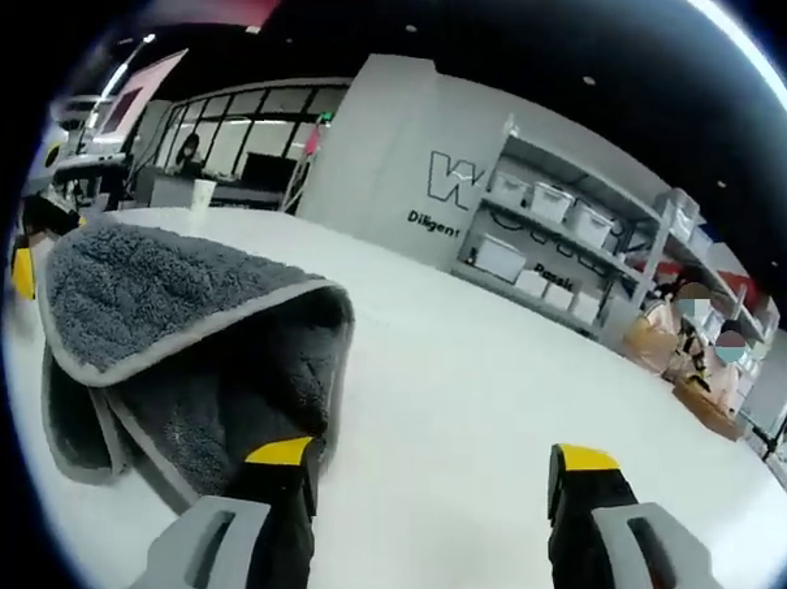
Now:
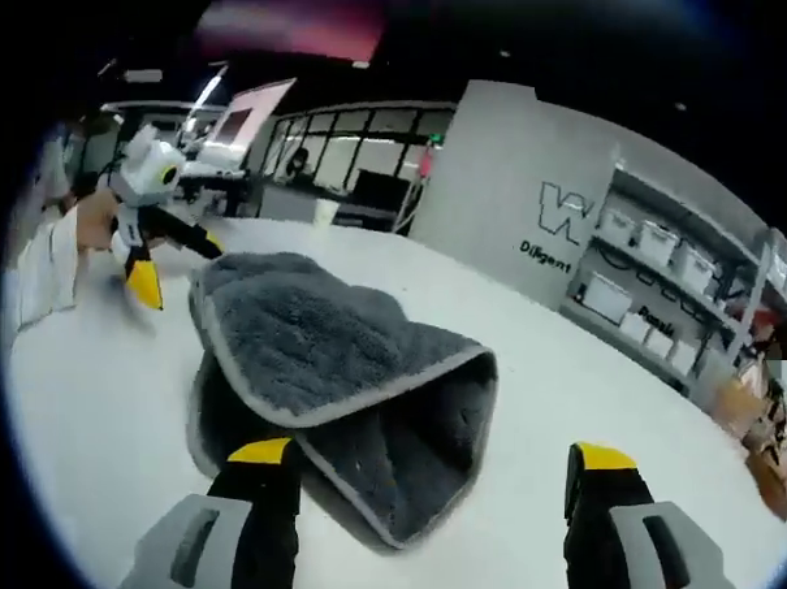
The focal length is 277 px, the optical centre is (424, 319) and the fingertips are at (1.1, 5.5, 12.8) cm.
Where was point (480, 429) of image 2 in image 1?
[331, 382]
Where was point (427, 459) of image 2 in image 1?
[275, 427]
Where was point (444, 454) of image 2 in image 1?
[296, 419]
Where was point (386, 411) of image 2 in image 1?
[226, 371]
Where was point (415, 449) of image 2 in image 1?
[261, 415]
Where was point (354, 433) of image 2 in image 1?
[177, 394]
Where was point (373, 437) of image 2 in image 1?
[202, 400]
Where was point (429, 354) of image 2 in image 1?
[252, 285]
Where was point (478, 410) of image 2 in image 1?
[325, 358]
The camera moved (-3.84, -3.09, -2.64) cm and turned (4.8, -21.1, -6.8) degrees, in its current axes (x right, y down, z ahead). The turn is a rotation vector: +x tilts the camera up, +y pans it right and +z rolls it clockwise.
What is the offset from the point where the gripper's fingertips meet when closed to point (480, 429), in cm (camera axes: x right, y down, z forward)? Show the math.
Match in image 1: (331, 382)
Lens distortion: too large to triangulate
Depth ≈ 17.5 cm
Right of the camera ≈ 3.8 cm
Down from the camera ≈ 7.5 cm
Offset = (right, down, depth) − fingertips = (3.8, 7.5, 17.5) − (1.1, 5.5, 12.8) = (2.7, 2.0, 4.7) cm
If I closed now, would that point be between the fingertips? no
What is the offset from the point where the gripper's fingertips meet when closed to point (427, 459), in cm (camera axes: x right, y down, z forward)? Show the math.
Match in image 1: (275, 427)
Lens distortion: too large to triangulate
Depth ≈ 16.7 cm
Right of the camera ≈ 0.2 cm
Down from the camera ≈ 9.3 cm
Offset = (right, down, depth) − fingertips = (0.2, 9.3, 16.7) − (1.1, 5.5, 12.8) = (-0.9, 3.8, 3.9) cm
If I closed now, would that point be between the fingertips? no
